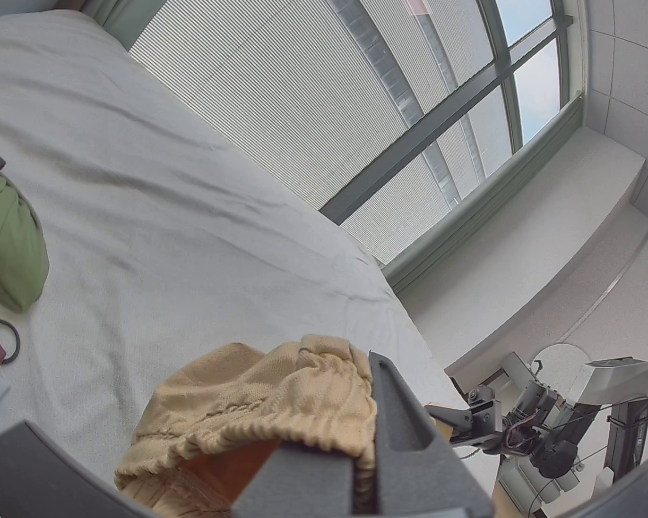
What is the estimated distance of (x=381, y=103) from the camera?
1.176 m

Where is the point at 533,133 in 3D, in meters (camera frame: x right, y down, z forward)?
(1.936, -1.139, 1.584)

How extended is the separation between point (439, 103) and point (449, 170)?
1.612 feet

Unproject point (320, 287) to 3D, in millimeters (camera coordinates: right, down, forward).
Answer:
(-12, 81, 706)

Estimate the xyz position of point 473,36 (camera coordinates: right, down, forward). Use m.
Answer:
(0.898, -1.373, 0.959)

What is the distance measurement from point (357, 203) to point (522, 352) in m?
2.228

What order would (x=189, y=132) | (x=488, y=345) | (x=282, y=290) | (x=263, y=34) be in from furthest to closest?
(x=488, y=345), (x=263, y=34), (x=189, y=132), (x=282, y=290)

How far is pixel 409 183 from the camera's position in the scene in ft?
4.989

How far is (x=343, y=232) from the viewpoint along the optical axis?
1.523 m

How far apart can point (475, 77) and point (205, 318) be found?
1909mm

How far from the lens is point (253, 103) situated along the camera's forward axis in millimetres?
991

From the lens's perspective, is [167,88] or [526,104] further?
[526,104]

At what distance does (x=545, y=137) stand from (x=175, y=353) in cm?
263.7

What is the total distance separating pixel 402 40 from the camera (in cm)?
93.1

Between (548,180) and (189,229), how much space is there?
269.2cm

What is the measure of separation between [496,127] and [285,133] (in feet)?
5.152

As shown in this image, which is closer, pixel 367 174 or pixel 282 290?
pixel 282 290

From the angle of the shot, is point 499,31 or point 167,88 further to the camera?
point 499,31

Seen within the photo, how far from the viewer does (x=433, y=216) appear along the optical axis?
1814 millimetres

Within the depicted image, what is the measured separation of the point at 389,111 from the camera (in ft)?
4.016

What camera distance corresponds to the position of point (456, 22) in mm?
881

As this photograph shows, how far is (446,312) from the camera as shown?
1.903m

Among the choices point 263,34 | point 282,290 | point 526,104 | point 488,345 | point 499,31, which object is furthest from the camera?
point 488,345
